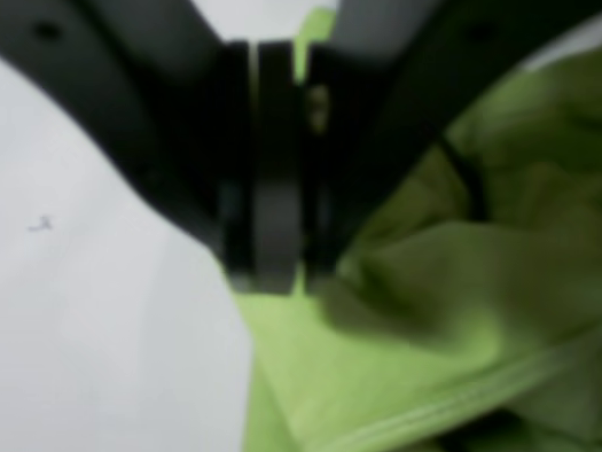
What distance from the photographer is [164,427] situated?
21.9cm

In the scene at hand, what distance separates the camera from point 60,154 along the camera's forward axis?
19.9 cm

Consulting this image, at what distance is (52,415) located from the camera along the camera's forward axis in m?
0.207

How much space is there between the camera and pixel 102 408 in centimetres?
21.2

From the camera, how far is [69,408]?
20.9 cm

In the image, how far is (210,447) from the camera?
0.224 metres

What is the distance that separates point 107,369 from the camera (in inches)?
8.31

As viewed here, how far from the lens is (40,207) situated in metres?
0.200

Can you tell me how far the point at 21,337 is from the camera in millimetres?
202
